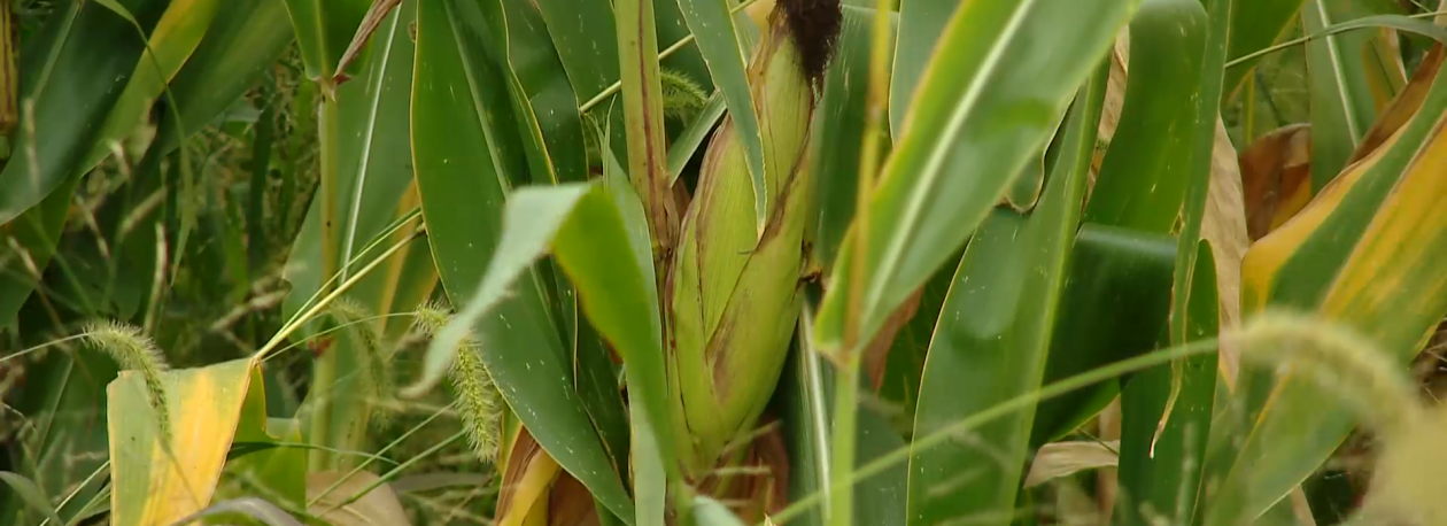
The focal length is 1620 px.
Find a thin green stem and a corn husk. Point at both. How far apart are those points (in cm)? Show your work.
Thin green stem: pixel (332, 298), depth ≈ 88.8 cm
Corn husk: pixel (743, 263), depth ≈ 79.6 cm
Gap across the image ≈ 22.5 cm
Depth gap = 88.8 - 79.6 = 9.2 cm
Total distance = √(gap across the image² + depth gap²) = √(22.5² + 9.2²) = 24.3 cm
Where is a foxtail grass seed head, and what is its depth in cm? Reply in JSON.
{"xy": [1335, 364], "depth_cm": 58.9}
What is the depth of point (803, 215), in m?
0.807
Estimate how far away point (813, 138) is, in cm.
81.4
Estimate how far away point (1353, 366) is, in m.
0.578
